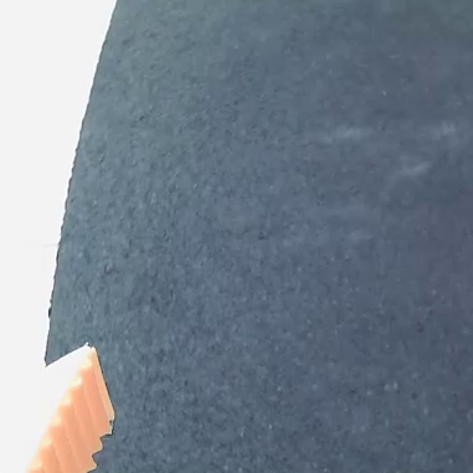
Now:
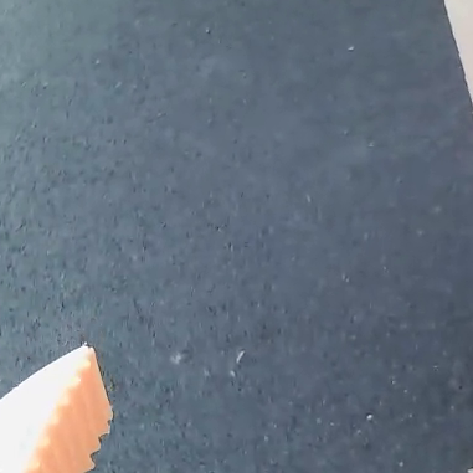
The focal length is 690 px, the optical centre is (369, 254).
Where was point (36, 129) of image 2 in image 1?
[414, 7]
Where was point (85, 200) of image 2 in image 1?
[460, 54]
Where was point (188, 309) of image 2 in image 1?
out of view
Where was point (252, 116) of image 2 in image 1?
out of view
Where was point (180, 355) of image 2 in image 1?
out of view
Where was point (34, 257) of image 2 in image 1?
[419, 82]
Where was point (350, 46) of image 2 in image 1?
out of view
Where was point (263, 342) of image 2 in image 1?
out of view
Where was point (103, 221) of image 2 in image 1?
out of view
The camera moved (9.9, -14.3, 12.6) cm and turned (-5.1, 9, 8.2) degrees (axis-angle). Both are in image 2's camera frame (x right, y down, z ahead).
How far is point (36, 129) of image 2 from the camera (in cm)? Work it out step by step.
Match in image 1: (414, 7)
Lens distortion: too large to triangulate
Estimated depth ≈ 29.6 cm
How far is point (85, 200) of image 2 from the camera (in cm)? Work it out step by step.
Match in image 1: (460, 54)
Lens distortion: too large to triangulate
Estimated depth ≈ 28.4 cm
